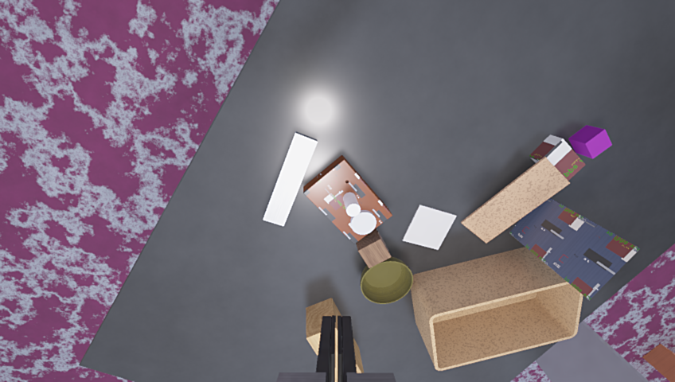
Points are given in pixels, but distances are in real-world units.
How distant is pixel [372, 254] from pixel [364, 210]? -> 0.075 m
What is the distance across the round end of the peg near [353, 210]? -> 0.019 m
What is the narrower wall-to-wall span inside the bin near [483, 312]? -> 0.124 m
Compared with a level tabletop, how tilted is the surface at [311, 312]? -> 90°
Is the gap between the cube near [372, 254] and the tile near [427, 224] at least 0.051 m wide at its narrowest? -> No
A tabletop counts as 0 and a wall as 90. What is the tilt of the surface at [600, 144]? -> 0°
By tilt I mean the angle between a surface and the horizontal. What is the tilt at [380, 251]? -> 0°
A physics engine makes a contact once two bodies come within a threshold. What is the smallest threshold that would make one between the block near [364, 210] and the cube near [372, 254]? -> 0.004 m
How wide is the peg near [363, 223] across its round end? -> 0.039 m
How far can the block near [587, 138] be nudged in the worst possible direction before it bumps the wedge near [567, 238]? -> 0.081 m
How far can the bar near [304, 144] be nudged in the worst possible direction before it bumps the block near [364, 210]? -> 0.007 m
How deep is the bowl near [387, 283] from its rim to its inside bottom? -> 0.028 m
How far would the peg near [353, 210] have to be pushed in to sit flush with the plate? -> 0.040 m
